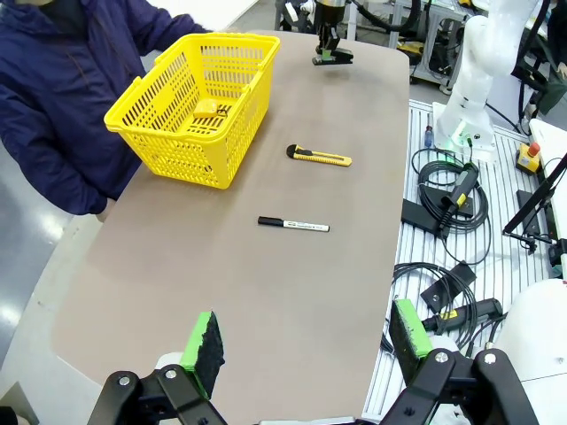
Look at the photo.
### camera to the basket located at x=178, y=142 distance pls
Roughly 516 millimeters.

### which is nearer, the spot at pixel x=287, y=395 or the tape measure located at x=205, y=108
The spot at pixel x=287, y=395.

### How much further from the lens than the spot at pixel x=385, y=292 is the spot at pixel x=114, y=173?
Roughly 180 millimeters.

### How far off is the spot at pixel x=562, y=274 from the tape measure located at x=205, y=108?
Roughly 1116 millimeters.

### Camera distance of the spot at pixel x=91, y=205?
Roughly 704 millimeters.

### i need the depth for the spot at pixel x=28, y=266
Roughly 1526 millimeters.

